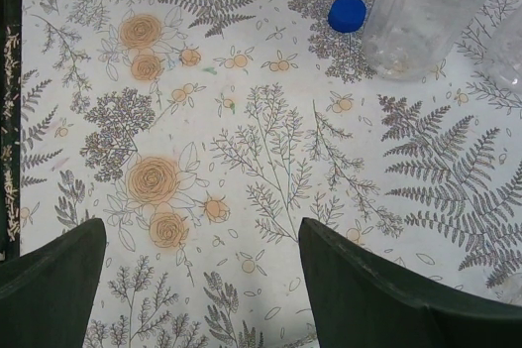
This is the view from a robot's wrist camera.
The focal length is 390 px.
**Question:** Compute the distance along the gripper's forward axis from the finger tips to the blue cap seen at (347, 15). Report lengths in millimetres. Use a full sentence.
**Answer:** The along-axis distance from the fingertips to the blue cap seen at (347, 15) works out to 233 mm.

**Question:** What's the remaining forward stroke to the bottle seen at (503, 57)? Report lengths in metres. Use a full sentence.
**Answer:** For the fingertips to be even with the bottle seen at (503, 57), the arm must advance 0.187 m.

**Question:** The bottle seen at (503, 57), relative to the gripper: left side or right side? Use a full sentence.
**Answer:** For alignment with the bottle seen at (503, 57), the direction of travel is right.

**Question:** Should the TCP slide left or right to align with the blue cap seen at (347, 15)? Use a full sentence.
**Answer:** In the photo, the blue cap seen at (347, 15) is found to the right of the gripper.

